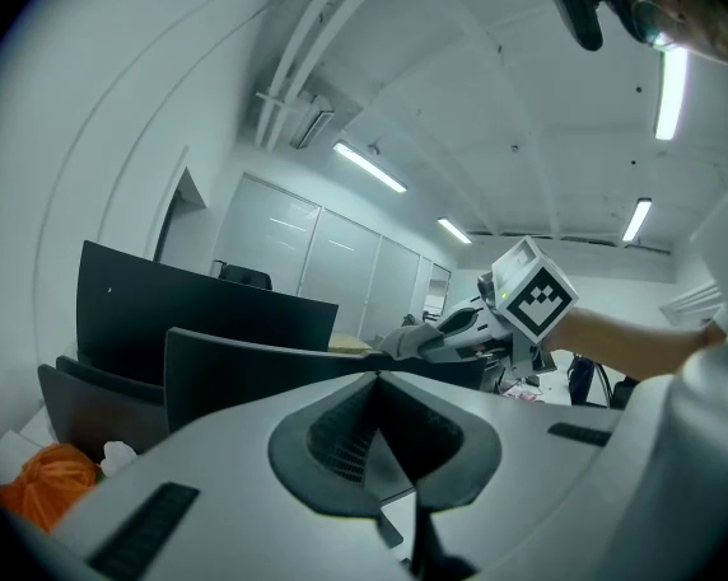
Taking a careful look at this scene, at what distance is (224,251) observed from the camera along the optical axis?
6.653 feet

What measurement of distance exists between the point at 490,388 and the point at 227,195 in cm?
317.2

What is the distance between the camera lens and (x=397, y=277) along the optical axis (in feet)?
12.121

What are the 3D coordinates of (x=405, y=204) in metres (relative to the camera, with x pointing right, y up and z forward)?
(0.825, 1.745, 3.596)

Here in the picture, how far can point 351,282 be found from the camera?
10.246ft

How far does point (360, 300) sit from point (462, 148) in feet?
9.511

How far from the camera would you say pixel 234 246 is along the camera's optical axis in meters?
2.089

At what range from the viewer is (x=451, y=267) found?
482.1cm

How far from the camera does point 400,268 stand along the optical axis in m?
3.703

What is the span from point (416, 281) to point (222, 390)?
409.7cm

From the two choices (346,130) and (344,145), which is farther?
(346,130)

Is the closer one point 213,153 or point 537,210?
point 213,153

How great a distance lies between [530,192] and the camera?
8.081 ft

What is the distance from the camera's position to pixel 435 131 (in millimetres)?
2058

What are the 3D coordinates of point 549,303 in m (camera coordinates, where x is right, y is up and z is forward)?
(0.169, -0.014, 0.134)

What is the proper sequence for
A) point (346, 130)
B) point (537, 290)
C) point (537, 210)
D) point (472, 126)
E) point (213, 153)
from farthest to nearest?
point (537, 210), point (346, 130), point (472, 126), point (213, 153), point (537, 290)

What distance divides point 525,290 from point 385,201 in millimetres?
3563

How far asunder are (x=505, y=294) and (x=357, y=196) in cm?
321.2

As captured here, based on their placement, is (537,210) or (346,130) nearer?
(346,130)

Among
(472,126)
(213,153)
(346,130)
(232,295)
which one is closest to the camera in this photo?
(232,295)

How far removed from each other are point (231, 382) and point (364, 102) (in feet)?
9.313

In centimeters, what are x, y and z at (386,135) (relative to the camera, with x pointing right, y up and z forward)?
(31.0, 230.2, 234.5)

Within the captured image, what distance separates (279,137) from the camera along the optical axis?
208.9cm
